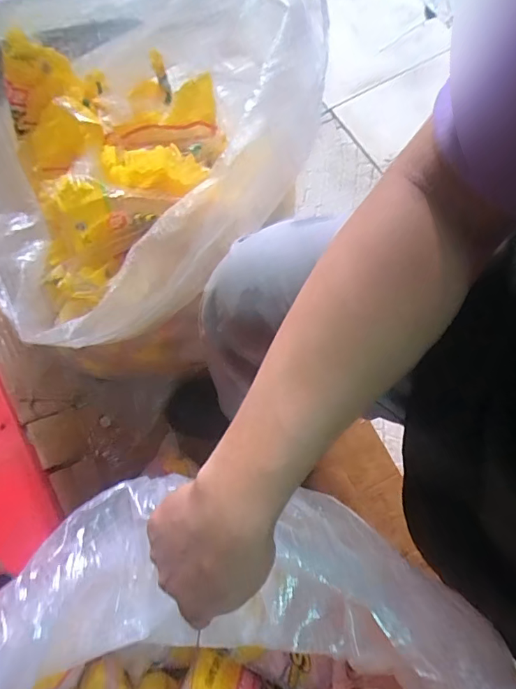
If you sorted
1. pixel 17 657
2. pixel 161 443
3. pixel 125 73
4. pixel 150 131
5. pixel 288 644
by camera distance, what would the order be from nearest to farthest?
pixel 17 657, pixel 288 644, pixel 150 131, pixel 125 73, pixel 161 443

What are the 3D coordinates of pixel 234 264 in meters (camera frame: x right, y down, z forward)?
(-0.019, -0.062, 0.357)

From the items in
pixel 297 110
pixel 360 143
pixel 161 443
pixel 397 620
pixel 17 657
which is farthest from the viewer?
pixel 360 143

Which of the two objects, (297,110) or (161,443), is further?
(161,443)

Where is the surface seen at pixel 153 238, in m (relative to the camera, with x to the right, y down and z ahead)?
(-0.105, -0.105, 0.454)

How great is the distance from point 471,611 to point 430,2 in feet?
4.94

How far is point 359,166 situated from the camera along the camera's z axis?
1078 mm

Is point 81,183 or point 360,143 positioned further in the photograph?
point 360,143

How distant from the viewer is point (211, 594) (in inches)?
10.91

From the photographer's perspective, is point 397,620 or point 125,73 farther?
point 125,73

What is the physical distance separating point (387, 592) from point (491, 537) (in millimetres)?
106

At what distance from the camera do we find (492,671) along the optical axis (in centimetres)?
33.5

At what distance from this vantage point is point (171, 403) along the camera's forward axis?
0.81 m

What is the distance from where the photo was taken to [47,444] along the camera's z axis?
76.1cm

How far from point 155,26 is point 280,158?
0.25 m

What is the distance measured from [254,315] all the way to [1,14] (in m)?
0.47

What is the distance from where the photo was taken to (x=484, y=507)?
357 mm

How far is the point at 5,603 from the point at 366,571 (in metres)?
0.31

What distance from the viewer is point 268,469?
25.7 cm

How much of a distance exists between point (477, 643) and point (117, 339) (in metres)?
0.44

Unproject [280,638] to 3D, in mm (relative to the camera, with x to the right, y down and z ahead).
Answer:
(23, 301, 439)

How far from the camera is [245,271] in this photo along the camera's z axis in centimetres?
34.2

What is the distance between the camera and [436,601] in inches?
14.91
